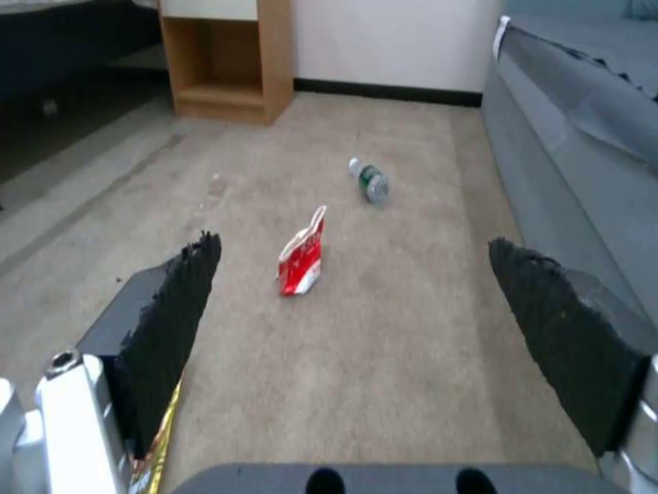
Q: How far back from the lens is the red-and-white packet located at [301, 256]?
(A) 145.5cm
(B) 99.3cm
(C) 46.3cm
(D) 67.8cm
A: (D) 67.8cm
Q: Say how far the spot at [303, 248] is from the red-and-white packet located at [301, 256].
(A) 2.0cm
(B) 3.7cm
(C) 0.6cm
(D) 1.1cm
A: (B) 3.7cm
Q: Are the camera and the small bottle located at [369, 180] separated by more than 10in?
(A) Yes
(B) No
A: (A) Yes
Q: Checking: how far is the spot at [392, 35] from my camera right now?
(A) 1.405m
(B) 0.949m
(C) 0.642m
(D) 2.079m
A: (A) 1.405m
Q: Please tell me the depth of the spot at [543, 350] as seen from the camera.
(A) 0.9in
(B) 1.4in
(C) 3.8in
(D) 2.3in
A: (C) 3.8in
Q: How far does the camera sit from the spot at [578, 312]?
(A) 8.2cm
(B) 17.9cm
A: (A) 8.2cm
